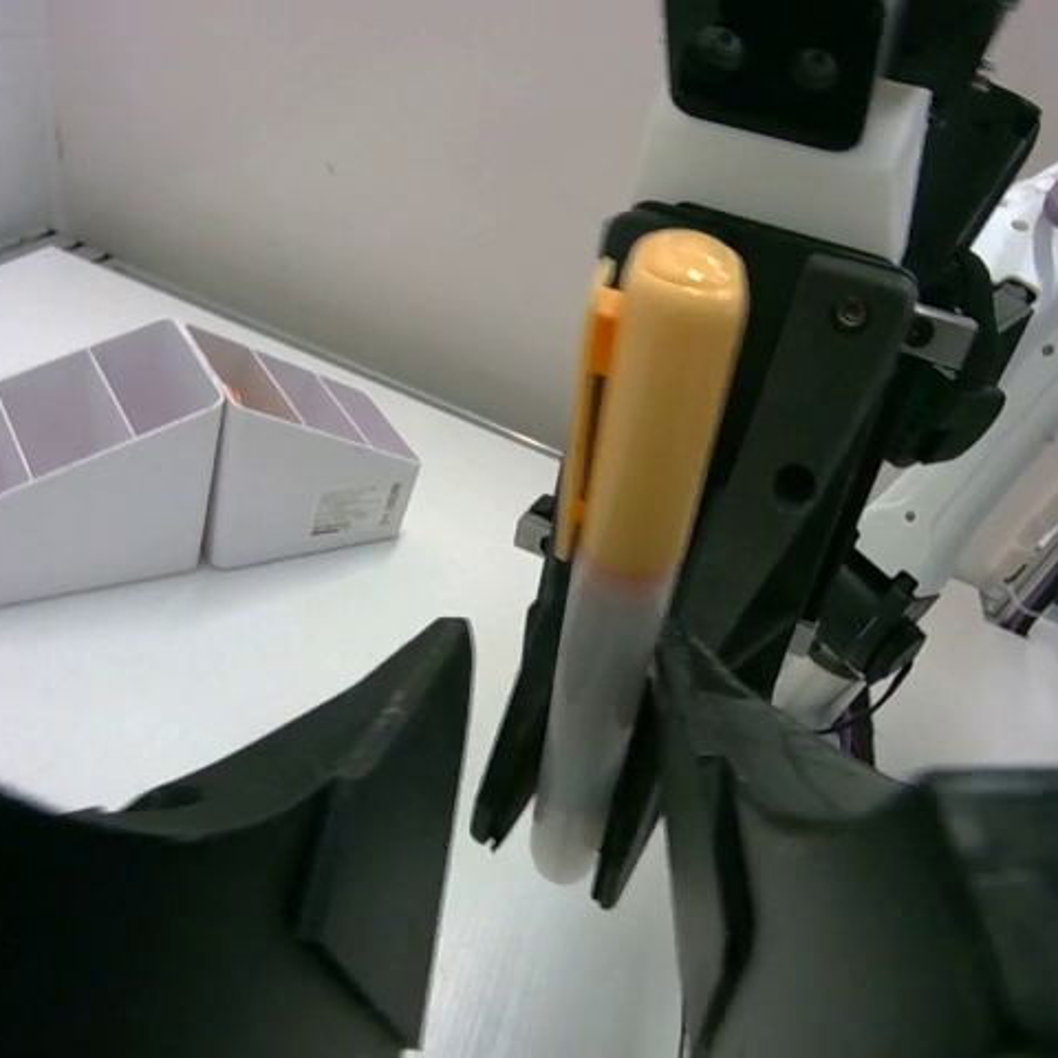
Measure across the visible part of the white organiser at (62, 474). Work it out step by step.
Real size: about 13.5 cm
Edge pixels: (49, 362), (94, 587)
Apparent size = sqrt((94 - 49)^2 + (587 - 362)^2) = 229 px
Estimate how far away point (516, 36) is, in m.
0.698
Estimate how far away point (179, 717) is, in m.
0.475
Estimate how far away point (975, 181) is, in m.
0.222
